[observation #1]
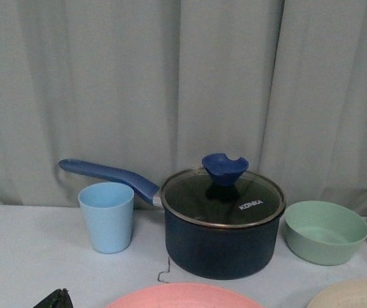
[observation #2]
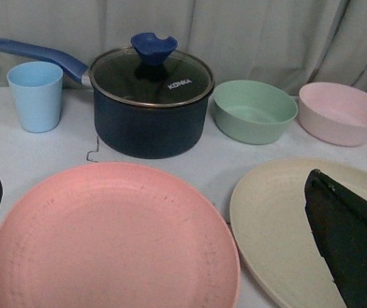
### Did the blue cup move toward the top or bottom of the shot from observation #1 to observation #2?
top

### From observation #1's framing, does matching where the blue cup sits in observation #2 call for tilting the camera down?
yes

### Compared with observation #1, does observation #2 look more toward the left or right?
right

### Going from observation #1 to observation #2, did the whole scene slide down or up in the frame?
up

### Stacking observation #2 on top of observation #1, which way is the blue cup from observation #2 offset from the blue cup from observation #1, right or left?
left

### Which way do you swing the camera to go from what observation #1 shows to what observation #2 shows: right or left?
right

